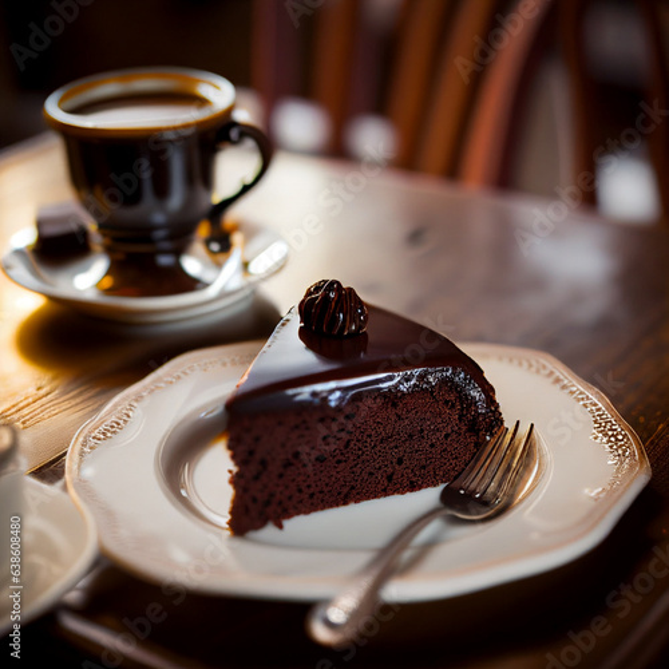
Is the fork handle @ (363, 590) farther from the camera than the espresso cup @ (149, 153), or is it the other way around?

The espresso cup is further.

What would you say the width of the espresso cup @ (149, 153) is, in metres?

0.089 metres, roughly.

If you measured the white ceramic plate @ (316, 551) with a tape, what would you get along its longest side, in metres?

0.208 metres, roughly.

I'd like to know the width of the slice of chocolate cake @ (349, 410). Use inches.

It measures about 3.4 inches.

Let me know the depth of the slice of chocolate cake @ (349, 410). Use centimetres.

The camera is 48.9 centimetres from the slice of chocolate cake @ (349, 410).

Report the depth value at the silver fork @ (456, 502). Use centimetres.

46.8 centimetres.

